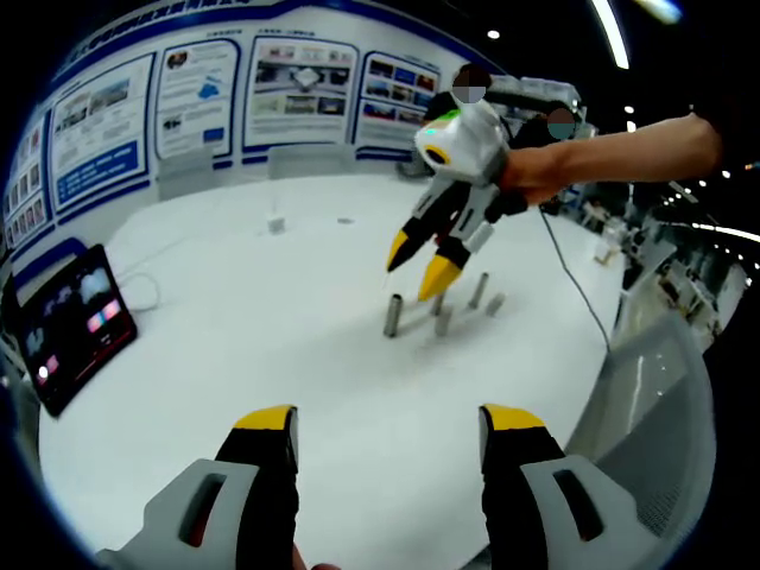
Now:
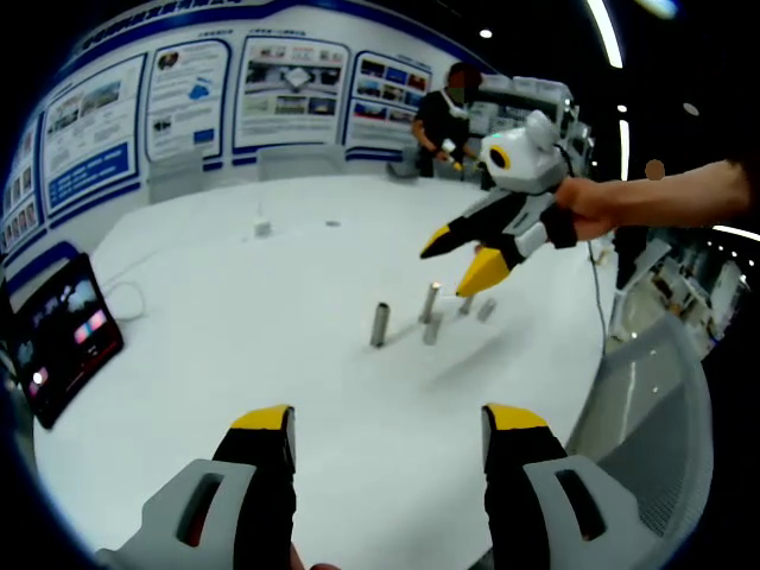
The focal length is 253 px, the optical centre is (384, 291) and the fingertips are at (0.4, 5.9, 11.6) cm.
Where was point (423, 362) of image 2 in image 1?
[433, 353]
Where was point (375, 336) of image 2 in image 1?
[389, 326]
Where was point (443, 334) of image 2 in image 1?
[453, 326]
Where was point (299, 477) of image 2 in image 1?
[301, 478]
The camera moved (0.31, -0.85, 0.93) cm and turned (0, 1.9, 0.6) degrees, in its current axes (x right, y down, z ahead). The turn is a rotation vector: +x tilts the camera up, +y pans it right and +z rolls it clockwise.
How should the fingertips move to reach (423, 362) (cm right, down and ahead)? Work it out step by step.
Same point in image 1: (433, 353)
Lens distortion: small
Without the rotation = (433, 353) rotated by (0, -1.9, -0.6) degrees = (425, 352)
Shift in y = 352 − 362 = -10 px
Pixels from centre = 352 − 291 = 61 px
Depth = (focal length × move down − pixels from centre × move ahead) ÷ shift = (253 × (-0.85) − 61 × 0.93) ÷ (-10) = (-215.05 − 56.73) ÷ (-10) = -271.78 ÷ (-10) = 27.2 cm
Right of the camera ≈ 4.3 cm
Down from the camera ≈ 8.0 cm
From the fingertips = (right, down, depth) − fingertips = (4.3, 8.0, 27.2) − (0.4, 5.9, 11.6) = (3.9, 2.1, 15.6) cm
Between the fingers? no
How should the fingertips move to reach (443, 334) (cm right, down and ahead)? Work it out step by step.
Same point in image 1: (453, 326)
Lens distortion: small
Without the rotation = (453, 326) rotated by (0, -1.9, -0.6) degrees = (444, 325)
Shift in y = 325 − 334 = -9 px, too small to triangulate
Depth by eye ≈ 31.7 cm
Right of the camera ≈ 7.6 cm
Down from the camera ≈ 5.6 cm
From the fingertips = (right, down, depth) − fingertips = (7.6, 5.6, 31.7) − (0.4, 5.9, 11.6) = (7.2, -0.3, 20.1) cm
Between the fingers? no
